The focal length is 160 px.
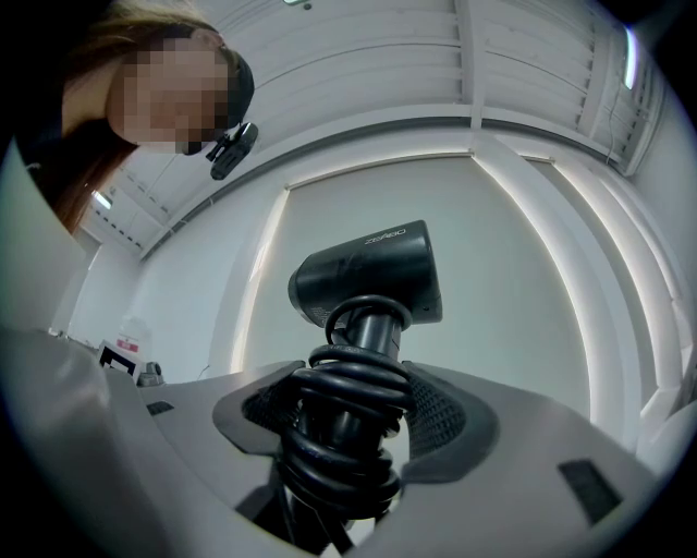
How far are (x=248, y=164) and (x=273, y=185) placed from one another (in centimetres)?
42.7

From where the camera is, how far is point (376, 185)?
1043mm

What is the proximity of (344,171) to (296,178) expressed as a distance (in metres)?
0.422

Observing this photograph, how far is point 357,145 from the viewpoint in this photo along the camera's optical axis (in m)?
1.076

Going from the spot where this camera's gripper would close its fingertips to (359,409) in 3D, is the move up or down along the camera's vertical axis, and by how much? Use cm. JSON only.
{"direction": "down", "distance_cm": 2.0}

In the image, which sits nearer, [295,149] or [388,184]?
[388,184]

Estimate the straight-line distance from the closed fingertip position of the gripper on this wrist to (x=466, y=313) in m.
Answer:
0.620

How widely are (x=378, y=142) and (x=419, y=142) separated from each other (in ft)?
1.082

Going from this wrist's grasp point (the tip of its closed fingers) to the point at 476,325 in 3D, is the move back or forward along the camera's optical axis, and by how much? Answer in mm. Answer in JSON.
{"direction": "forward", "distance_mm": 401}

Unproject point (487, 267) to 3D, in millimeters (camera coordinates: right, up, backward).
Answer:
(590, 54, -593)

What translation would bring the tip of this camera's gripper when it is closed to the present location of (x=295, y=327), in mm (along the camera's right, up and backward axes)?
(-235, -154, -575)

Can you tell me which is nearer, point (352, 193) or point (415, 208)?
point (415, 208)

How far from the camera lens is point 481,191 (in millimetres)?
806

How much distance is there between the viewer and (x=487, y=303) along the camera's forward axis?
0.529m

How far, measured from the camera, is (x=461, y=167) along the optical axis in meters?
0.965

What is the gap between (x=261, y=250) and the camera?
3.209ft

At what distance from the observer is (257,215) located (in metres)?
0.975

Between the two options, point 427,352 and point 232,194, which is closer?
point 427,352

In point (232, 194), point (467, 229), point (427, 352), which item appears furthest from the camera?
point (232, 194)

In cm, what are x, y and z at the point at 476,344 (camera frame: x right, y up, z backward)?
(44.2, -22.9, -47.6)

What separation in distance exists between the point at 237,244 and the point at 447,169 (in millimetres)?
1516

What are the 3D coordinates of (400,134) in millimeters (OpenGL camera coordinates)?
(392, 1162, -1032)

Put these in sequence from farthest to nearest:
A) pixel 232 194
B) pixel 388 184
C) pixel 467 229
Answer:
pixel 232 194, pixel 388 184, pixel 467 229

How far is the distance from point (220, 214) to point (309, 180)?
881 mm

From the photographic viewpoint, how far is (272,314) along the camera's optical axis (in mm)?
746

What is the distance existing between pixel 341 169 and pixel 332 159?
0.107m

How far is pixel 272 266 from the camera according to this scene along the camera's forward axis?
908 millimetres
